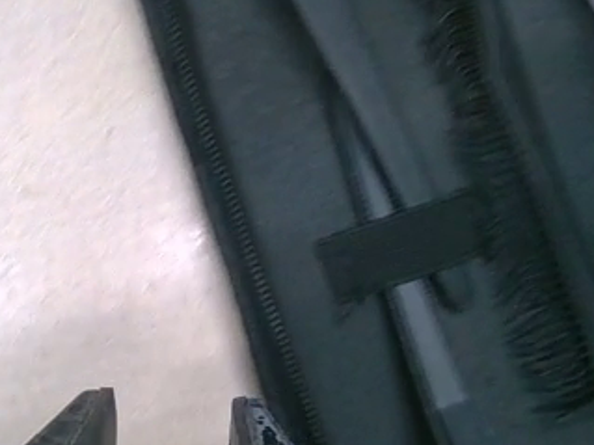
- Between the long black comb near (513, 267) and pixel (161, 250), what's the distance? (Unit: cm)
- About 8.5 cm.
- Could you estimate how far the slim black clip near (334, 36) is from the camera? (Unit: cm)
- About 19.3 cm.
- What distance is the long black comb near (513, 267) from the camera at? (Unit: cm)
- About 20.0 cm.
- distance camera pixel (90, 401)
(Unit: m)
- About 0.133 m.
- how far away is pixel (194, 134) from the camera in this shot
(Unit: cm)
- About 19.3 cm.
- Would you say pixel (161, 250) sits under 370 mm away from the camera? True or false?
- True.
